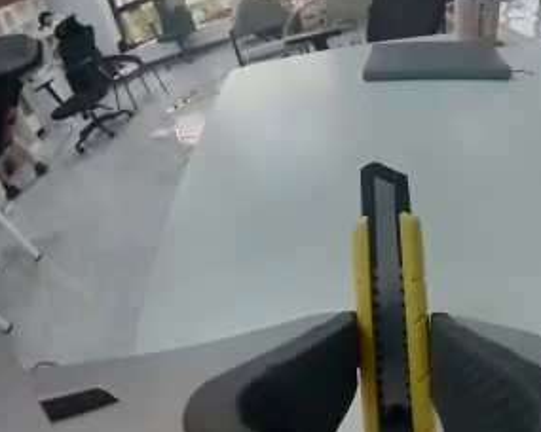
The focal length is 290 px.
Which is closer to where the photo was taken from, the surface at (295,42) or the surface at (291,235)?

surface at (291,235)

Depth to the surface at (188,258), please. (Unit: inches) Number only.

10.5

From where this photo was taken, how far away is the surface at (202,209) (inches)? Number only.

12.0

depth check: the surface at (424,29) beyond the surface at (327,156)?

yes

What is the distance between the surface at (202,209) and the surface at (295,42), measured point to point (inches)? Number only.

45.3

